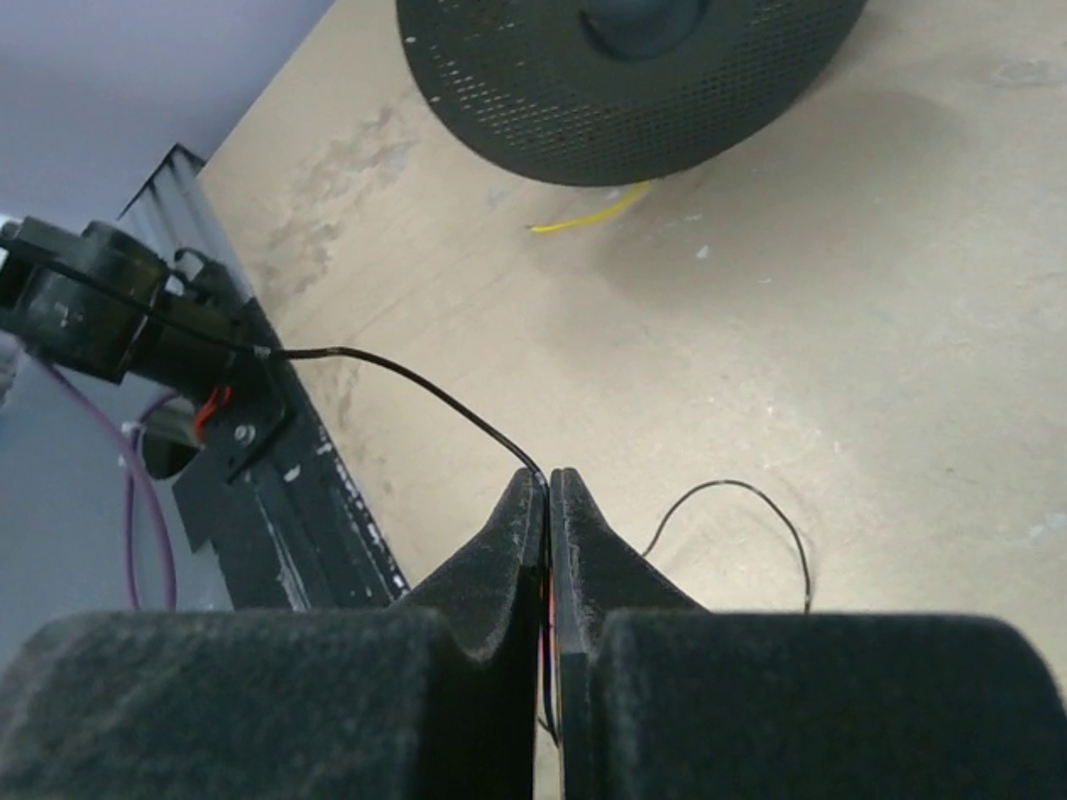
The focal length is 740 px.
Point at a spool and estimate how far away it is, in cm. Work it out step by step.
Location: (636, 56)
Edge pixels: (420, 87), (809, 87)
Size in pixels = 809 - 420 = 389 px
Actual size ≈ 18.1 cm
Depth = focal length · actual size / size in pixels = 740 · 18.1 / 389 = 34.4 cm
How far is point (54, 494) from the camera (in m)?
0.607
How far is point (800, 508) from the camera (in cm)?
29.9
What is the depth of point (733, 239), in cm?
35.6
